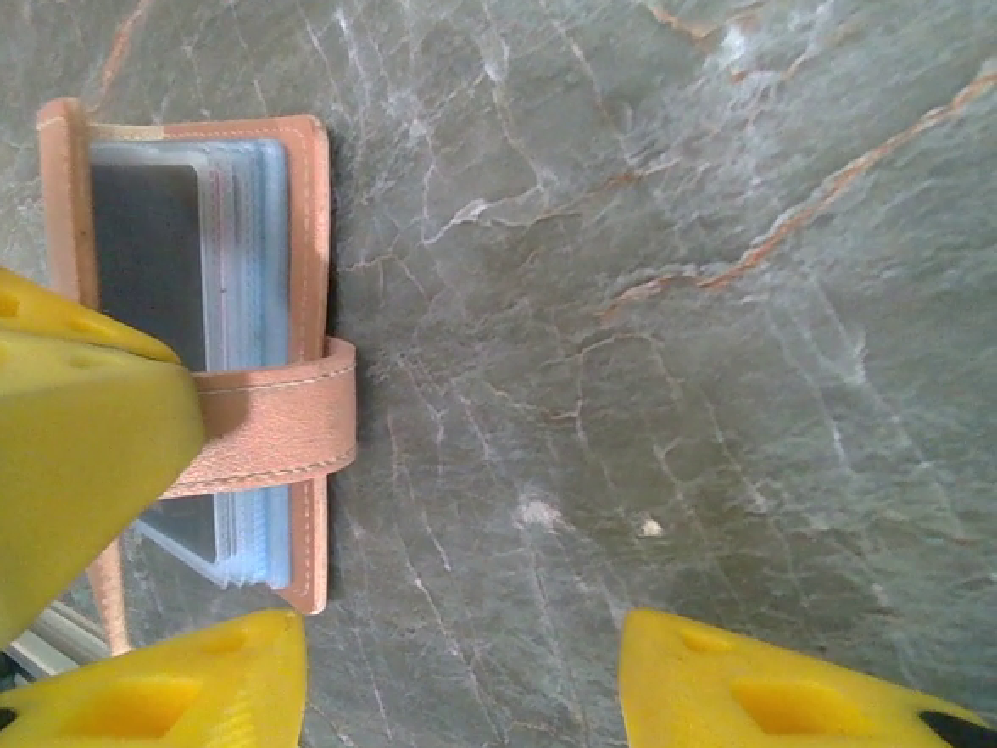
Hey, is the hand aimed at the card holder seen at (306, 228) to within about 4.2 centimetres? Return a boolean.
=> false
How much approach distance remains between the fingertips and the card holder seen at (306, 228)? Answer in cm. Round it.
=> The card holder seen at (306, 228): 6 centimetres.
